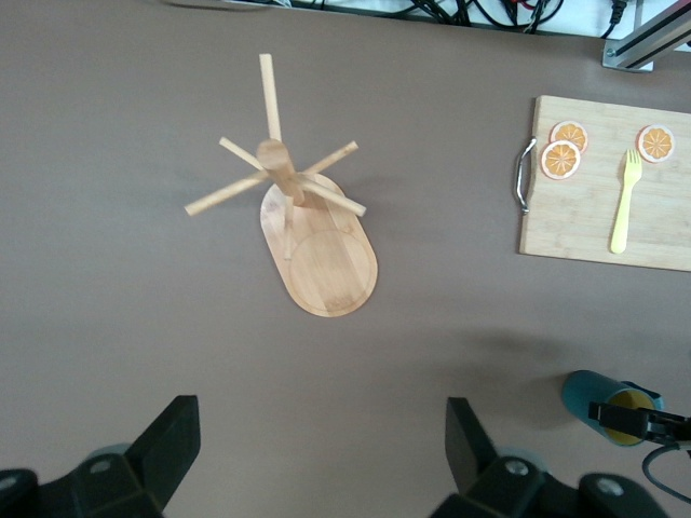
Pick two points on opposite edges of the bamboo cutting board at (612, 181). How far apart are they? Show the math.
Physical size ≈ 23.7 cm
Endpoints: (604, 261), (621, 106)
Size in the image = √((621 - 604)² + (261 - 106)²) = 156 px
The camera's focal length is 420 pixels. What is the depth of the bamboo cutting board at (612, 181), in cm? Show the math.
Distance from the camera = focal length × physical size / size in the image = 420 × 23.7 / 156 = 63.8 cm
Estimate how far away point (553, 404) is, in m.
0.656
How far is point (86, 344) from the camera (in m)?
0.606
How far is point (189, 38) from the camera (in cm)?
60.1
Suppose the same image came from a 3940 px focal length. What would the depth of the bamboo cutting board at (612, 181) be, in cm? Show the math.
Distance from the camera = focal length × physical size / size in the image = 3940 × 23.7 / 156 = 598.6 cm
